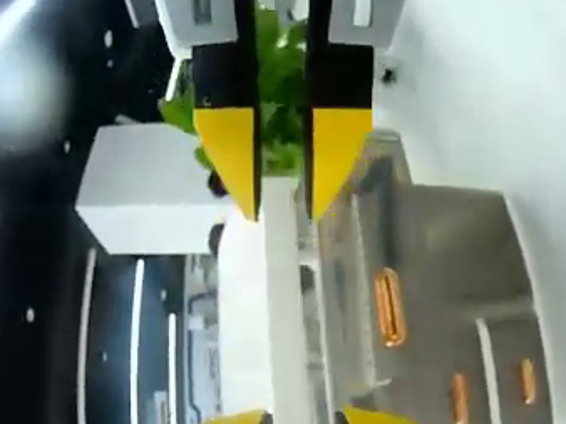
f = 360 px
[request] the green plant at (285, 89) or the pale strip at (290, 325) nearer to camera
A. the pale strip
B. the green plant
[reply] A.
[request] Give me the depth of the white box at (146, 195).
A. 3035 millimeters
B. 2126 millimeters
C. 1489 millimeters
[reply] A.
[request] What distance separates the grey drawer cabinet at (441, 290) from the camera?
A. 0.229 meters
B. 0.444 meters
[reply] A.
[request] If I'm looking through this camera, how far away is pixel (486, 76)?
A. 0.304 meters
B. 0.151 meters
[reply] A.
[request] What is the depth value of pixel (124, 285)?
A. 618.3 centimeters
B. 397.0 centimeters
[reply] B.
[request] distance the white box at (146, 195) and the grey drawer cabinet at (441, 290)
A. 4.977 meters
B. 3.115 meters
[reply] B.
